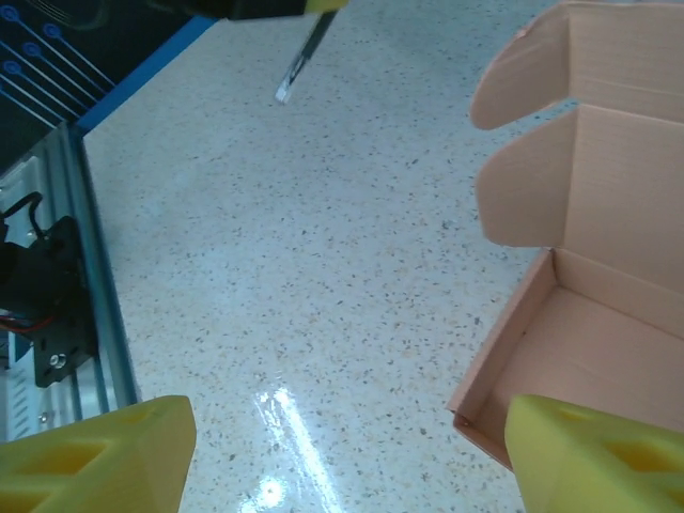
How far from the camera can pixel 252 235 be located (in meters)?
0.370

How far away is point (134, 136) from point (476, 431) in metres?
0.514

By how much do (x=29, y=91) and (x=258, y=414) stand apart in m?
0.588

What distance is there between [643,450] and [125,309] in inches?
16.56

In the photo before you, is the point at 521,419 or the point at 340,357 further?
the point at 340,357

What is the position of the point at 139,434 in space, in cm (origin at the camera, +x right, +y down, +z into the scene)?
(-3.6, 3.0, 7.2)

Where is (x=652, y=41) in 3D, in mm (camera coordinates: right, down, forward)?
(76, -54, 102)

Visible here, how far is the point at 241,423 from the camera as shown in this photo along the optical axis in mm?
300

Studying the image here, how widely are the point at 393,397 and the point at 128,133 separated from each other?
1.566 feet

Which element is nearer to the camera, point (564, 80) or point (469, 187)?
point (564, 80)

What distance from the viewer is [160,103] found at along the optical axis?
0.529 meters

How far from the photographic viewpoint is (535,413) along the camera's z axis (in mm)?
81

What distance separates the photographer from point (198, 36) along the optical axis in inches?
22.10

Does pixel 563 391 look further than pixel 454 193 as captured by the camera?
No

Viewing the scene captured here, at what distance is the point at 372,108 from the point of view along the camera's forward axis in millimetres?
371

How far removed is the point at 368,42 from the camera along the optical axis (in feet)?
1.346

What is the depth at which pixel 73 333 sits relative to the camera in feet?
1.297

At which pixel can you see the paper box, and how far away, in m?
[599,322], 0.232 m
